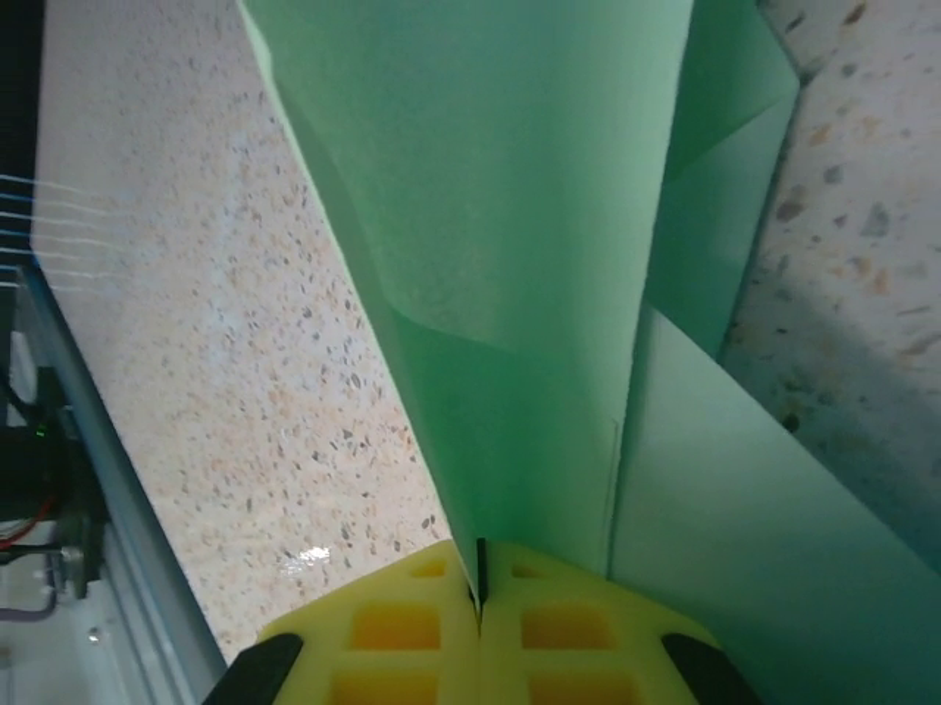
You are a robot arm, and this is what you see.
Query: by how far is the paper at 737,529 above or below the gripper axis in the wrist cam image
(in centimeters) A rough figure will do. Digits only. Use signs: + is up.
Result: 2
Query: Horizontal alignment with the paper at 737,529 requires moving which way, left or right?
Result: right
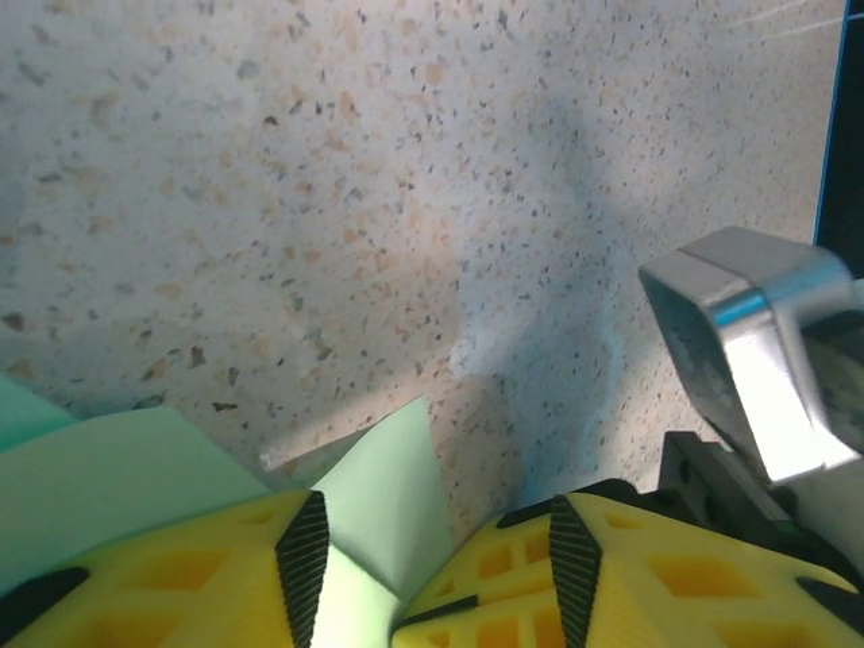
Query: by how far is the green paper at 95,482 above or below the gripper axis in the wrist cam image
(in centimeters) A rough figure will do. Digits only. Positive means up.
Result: 2
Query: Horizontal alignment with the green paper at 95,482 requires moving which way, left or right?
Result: left
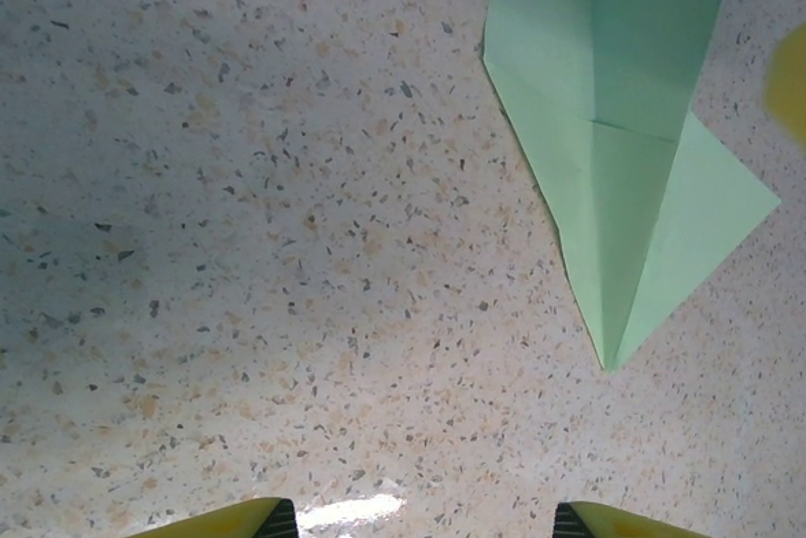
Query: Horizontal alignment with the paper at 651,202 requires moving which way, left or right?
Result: right
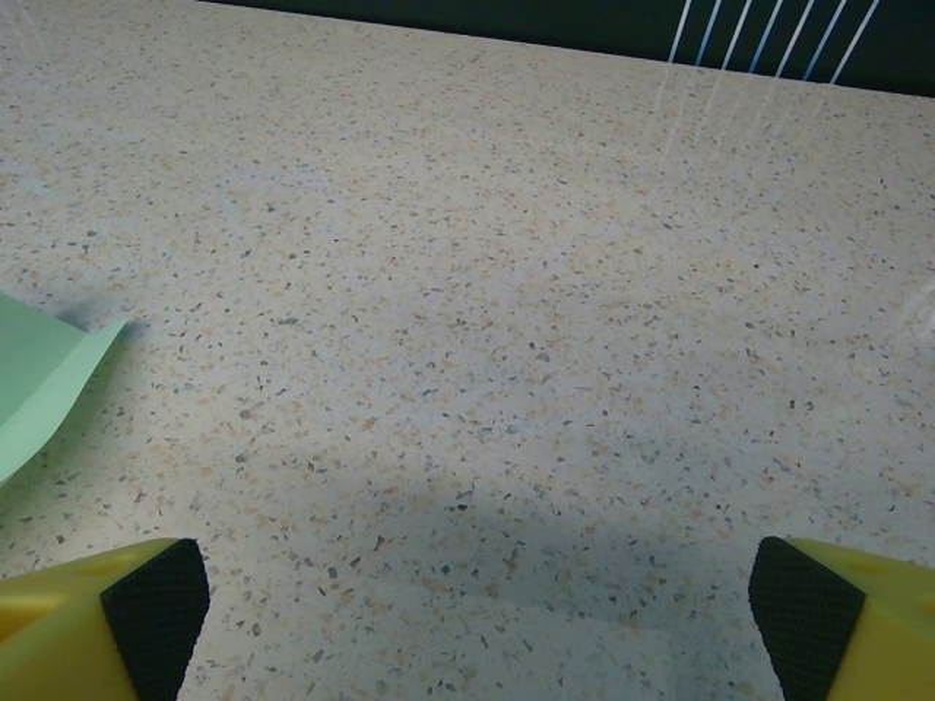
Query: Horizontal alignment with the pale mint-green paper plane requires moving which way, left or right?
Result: left
